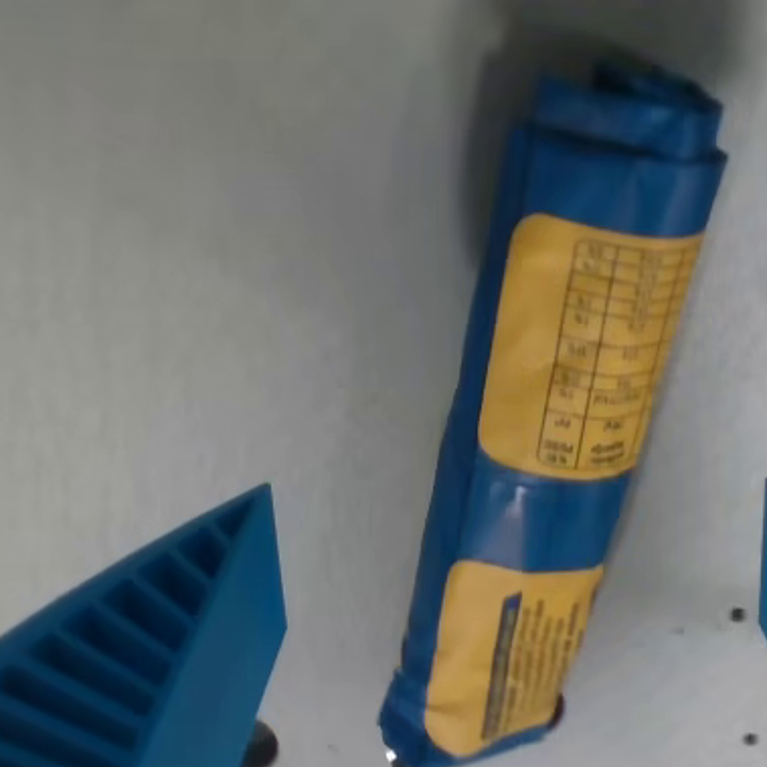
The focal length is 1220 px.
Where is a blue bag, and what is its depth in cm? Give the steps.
Position in the image: (559, 415)
Edges: (464, 761), (637, 70)
Size in the image = sqrt((637 - 464)^2 + (761 - 70)^2) = 712 px
Physical size: about 14.5 cm
Distance = focal length * physical size / size in the image = 1220 * 14.5 / 712 = 24.8 cm
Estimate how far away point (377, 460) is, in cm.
26.5
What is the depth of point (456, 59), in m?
0.23
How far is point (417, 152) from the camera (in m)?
0.23
